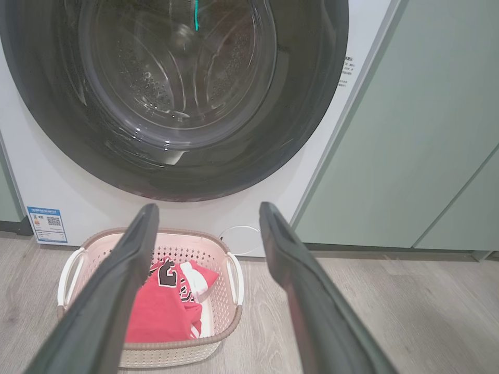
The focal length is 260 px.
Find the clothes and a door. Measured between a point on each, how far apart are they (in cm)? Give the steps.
Clothes: pixel (159, 312), depth ≈ 44.1 cm
Door: pixel (300, 129), depth ≈ 43.7 cm
Gap across the image ≈ 40.0 cm
Depth gap = 44.1 − 43.7 = 0.4 cm
Total distance = √(gap across the image² + depth gap²) = √(40.0² + 0.4²) = 40.0 cm
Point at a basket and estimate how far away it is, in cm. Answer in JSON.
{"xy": [237, 306], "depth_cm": 43.9}
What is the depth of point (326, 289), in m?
0.065
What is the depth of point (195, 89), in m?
0.450
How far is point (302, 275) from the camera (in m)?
0.070
